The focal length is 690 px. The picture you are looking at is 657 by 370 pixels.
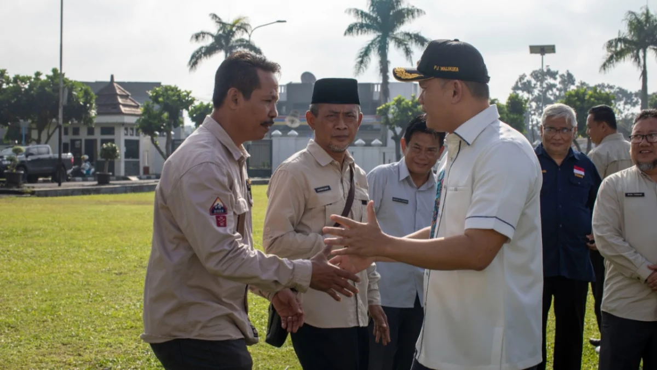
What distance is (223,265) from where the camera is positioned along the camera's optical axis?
3.04m

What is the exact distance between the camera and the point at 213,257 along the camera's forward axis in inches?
119

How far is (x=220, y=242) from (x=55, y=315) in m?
5.62

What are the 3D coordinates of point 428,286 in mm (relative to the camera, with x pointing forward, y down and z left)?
(3027, 447, -439)

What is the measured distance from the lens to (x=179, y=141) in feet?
206

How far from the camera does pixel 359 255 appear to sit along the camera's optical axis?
282 cm

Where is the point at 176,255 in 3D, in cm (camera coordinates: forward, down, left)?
(314, 32, 69)

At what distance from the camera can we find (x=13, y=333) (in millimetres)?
7043

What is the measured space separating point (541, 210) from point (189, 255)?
3700 millimetres

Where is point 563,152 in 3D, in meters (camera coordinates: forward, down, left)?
(5.93, -0.28, -2.03)

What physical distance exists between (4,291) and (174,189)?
720 cm

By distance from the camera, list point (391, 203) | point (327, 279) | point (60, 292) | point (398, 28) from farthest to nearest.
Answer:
1. point (398, 28)
2. point (60, 292)
3. point (391, 203)
4. point (327, 279)

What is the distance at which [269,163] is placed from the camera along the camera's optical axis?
55.2m

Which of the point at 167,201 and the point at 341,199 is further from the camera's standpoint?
the point at 341,199

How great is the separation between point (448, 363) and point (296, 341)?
138 cm

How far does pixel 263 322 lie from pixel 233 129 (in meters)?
4.53

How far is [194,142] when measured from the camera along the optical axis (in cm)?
328

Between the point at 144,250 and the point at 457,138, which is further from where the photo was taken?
the point at 144,250

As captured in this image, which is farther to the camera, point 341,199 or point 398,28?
point 398,28

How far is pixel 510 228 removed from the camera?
8.73 ft

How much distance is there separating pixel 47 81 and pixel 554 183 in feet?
162

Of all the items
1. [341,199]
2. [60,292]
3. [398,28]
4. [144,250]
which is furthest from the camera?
[398,28]

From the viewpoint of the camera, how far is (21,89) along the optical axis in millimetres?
49750
